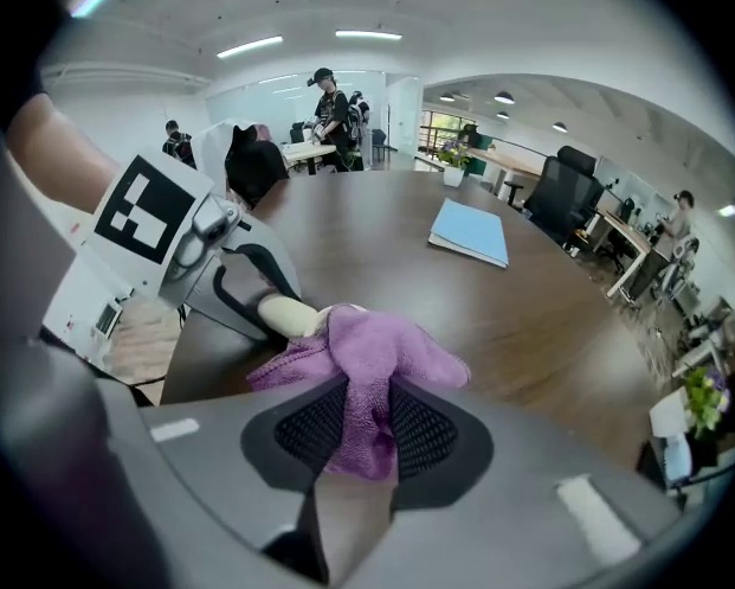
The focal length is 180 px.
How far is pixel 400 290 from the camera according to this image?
0.23 metres

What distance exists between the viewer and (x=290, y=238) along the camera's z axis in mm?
321

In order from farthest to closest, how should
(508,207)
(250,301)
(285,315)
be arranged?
(508,207)
(250,301)
(285,315)

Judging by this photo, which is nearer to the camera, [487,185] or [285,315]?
[285,315]

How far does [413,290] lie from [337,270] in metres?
0.11

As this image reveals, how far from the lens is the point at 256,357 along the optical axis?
175 mm

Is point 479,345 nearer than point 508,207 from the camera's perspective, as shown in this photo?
Yes

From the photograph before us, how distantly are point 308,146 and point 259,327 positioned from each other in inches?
73.37

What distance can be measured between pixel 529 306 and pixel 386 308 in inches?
8.62

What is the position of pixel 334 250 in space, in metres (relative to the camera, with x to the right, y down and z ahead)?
(-0.056, -0.074, 0.293)

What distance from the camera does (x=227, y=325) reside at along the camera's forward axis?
144 millimetres

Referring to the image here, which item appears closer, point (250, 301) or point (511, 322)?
point (511, 322)

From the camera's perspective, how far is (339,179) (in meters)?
0.56

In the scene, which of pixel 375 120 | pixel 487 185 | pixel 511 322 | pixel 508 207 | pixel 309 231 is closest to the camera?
pixel 511 322

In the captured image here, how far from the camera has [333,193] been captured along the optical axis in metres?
0.47

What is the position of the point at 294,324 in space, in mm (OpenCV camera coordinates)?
(-72, 29, 167)

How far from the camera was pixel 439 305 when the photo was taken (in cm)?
21.9

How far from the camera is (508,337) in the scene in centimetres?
18.4

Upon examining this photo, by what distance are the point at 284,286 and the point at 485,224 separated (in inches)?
16.39

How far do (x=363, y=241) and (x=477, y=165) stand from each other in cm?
362.0

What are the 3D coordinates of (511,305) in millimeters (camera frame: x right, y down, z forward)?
(207, 17, 214)

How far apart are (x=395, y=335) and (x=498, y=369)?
0.15 m

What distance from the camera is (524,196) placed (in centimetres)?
148.1
